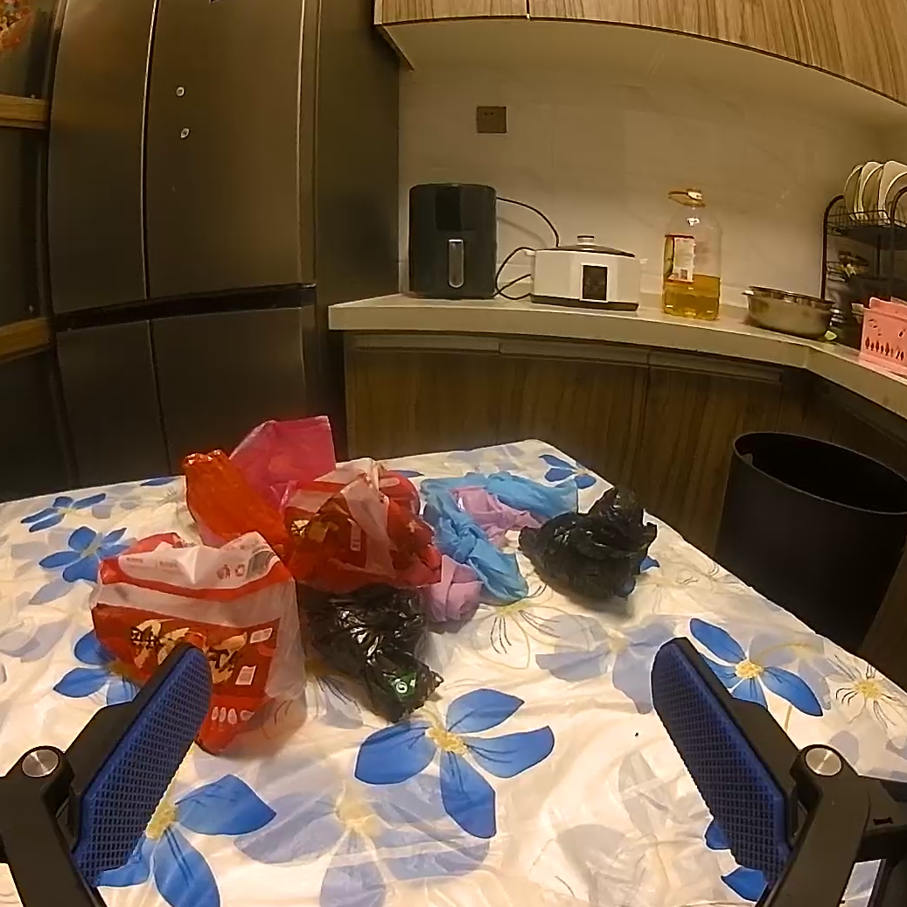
**Quick check: width of the small crumpled black plastic bag at 372,638?**
Approx. 6.1 centimeters.

**I'm trying to tell which is farther from the camera, the pale purple plastic bag at 459,594 or the small crumpled black plastic bag at 372,638.**
The pale purple plastic bag.

**Is the tall dark fridge nearer the camera than the blue plastic bag at 477,533, or is it the reverse?**
The blue plastic bag.

**Checking: how far is the tall dark fridge at 188,191 from the small crumpled black plastic bag at 372,638?**
Approx. 97.3 centimeters.

